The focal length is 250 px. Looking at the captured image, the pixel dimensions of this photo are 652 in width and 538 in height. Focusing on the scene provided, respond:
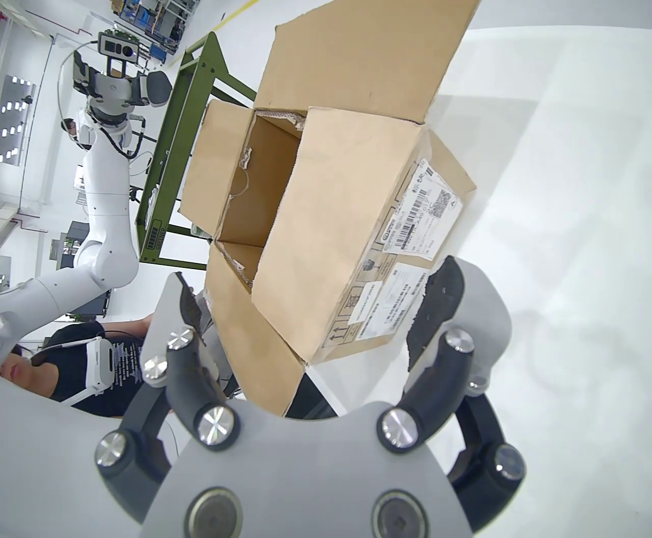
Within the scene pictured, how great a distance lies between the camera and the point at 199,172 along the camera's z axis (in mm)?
452

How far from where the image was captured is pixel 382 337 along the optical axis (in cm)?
31.4

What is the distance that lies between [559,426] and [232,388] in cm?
94.4

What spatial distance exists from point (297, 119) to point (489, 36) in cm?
28.1

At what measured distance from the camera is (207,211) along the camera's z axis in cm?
44.3

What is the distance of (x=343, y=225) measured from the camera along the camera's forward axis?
0.218 meters

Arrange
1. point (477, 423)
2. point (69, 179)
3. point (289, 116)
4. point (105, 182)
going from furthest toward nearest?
point (69, 179) > point (105, 182) > point (289, 116) > point (477, 423)

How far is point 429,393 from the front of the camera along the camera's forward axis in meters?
0.064

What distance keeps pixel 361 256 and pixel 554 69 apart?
0.310m

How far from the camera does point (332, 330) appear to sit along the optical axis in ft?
0.756

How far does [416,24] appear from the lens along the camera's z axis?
0.584 ft

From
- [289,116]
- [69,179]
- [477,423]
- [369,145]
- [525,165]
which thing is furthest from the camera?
[69,179]

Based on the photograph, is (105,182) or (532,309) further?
(105,182)

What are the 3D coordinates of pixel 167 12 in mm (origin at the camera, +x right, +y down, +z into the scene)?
(-2910, -4885, 4325)

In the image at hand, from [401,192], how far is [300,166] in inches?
4.69

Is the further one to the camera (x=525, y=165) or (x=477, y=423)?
(x=525, y=165)

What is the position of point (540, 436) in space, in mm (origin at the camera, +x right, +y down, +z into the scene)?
(225, 177, 214)

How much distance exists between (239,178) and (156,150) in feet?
2.505

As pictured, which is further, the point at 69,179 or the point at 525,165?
the point at 69,179

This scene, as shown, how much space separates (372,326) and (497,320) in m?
0.211

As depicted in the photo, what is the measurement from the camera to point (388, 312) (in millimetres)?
287

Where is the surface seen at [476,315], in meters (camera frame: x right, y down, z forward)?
(0.053, 0.018, 0.078)

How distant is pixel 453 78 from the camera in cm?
31.8
